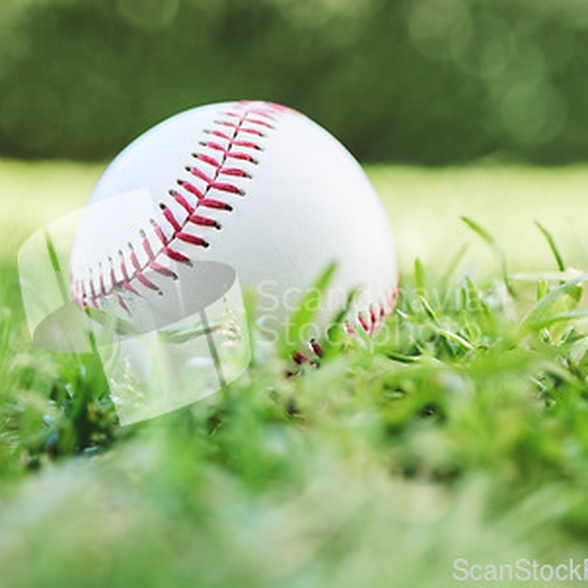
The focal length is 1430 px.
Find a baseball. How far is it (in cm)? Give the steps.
Position in the image: (238, 219)
Edges: (90, 215), (390, 230)
Size in the image = sqrt((390 - 90)^2 + (230 - 215)^2) = 300 px
Physical size ≈ 6.8 cm
Depth = focal length * physical size / size in the image = 1430 * 6.8 / 300 = 32.4 cm
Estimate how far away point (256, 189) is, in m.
0.324
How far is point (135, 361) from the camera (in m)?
0.318
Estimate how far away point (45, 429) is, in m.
0.291
